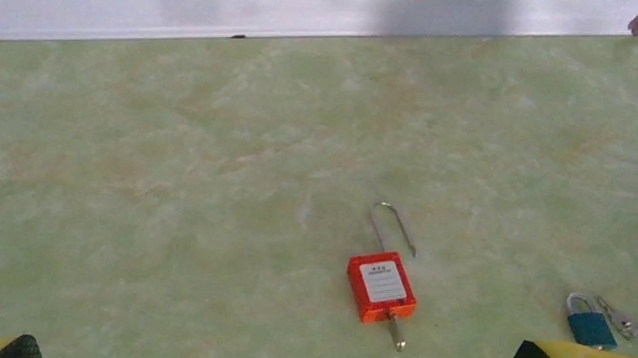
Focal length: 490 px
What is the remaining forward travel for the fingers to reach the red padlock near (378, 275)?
8.3 inches

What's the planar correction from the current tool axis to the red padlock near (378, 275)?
2.9 inches right, 6.4 inches down

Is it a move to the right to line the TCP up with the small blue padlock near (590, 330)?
Yes

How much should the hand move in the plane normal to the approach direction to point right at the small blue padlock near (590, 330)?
8.8 inches right, 7.5 inches down

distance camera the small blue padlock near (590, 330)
13.6 inches

